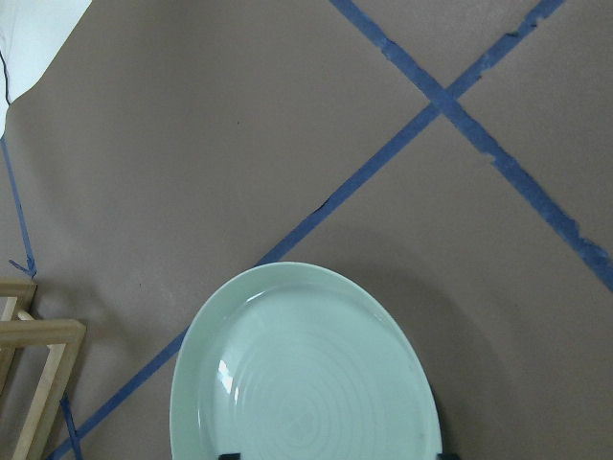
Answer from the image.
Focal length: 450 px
Quick check: how far is the point at (472, 364) from the point at (439, 141) in m? No need to be exact.
Answer: Close to 0.12 m.
the point at (309, 344) vs the point at (249, 103), which is further away
Answer: The point at (249, 103) is further.
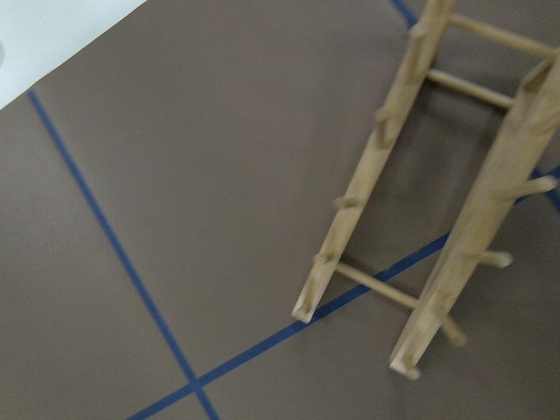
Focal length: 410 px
Quick check: how far is the point at (190, 94) from the point at (406, 135) in m? No need to be exact.
Answer: Close to 0.23 m.
